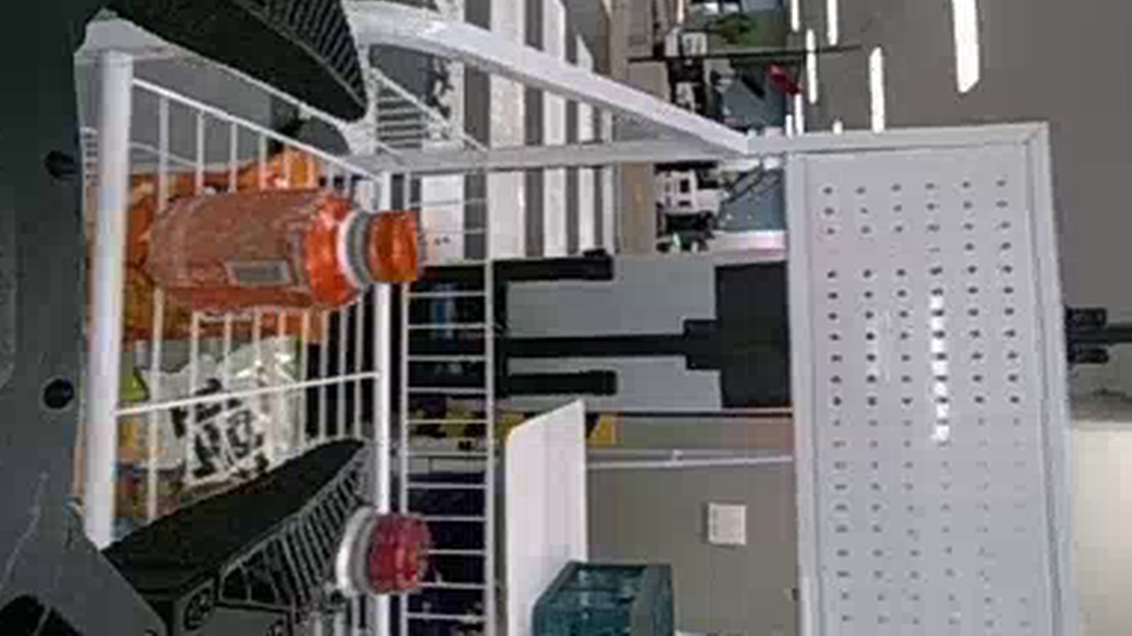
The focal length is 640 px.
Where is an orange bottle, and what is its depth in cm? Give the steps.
Position in the image: (267, 247)
Endpoints: (148, 253), (414, 246)
Size in pixels = √((414 − 148)² + (253 − 246)²) = 266 px
Physical size ≈ 14.2 cm
Distance = focal length × physical size ÷ size in pixels = 640 × 14.2 ÷ 266 = 34.2 cm
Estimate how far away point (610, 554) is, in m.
2.115
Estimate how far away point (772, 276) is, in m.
1.477
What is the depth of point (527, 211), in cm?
380.0
